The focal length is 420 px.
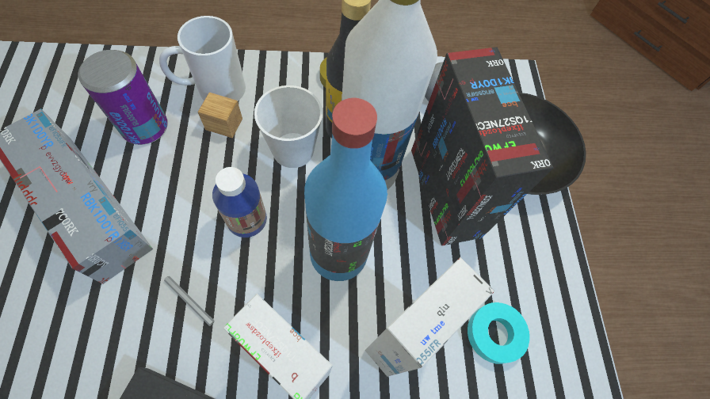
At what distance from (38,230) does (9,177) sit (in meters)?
0.10

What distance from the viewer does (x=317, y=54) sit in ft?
2.27

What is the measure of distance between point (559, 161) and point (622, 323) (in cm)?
104.1

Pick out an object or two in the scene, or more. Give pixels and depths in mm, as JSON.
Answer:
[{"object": "box", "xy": [476, 146], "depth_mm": 416}, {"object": "bottle", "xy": [345, 195], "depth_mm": 342}, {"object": "mug", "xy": [209, 66], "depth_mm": 559}]

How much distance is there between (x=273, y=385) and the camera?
48.1 centimetres

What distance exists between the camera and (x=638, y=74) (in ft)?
6.00

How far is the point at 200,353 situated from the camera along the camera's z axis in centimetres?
49.0

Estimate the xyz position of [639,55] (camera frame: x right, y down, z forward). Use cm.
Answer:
(127.3, -64.2, 187.8)

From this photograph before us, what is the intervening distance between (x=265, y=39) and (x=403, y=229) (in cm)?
145.4

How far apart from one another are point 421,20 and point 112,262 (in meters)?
0.43

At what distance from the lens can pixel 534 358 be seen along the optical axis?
0.51 metres

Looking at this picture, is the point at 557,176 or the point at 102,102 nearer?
the point at 102,102

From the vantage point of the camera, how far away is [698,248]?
149.6 cm

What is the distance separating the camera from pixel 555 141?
0.64 meters

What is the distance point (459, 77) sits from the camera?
0.43m

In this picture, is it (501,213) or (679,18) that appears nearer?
(501,213)

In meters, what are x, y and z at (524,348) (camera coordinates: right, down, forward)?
(0.201, 0.178, 0.500)

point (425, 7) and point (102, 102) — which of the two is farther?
point (425, 7)
